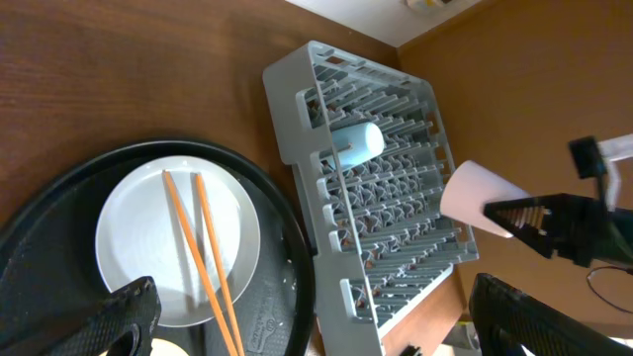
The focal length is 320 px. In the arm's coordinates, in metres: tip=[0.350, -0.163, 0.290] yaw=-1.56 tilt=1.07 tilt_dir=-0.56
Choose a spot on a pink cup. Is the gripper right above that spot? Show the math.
Pink cup: pixel (479, 198)
Going straight down, the gripper lands at: (83, 297)
Offset right in the image ≈ 0.325 m
Offset up in the image ≈ 0.118 m
Image right, in the arm's axes = (cos(yaw), sin(yaw)) = (cos(-1.56), sin(-1.56)) = (0.011, -1.000)
Image up, in the arm's axes = (-sin(yaw), cos(yaw)) = (1.000, 0.011)
Move = offset right × image right + offset up × image up = 0.325 × (0.011, -1.000) + 0.118 × (1.000, 0.011) = (0.122, -0.324) m
Goal = tip + move = (0.350, -0.163) + (0.122, -0.324) = (0.472, -0.487) m
Distance to move = √(0.122² + (-0.324)²) = 0.346 m
Lined up (within 0.02 m)? 0.346 ≥ 0.02, so no
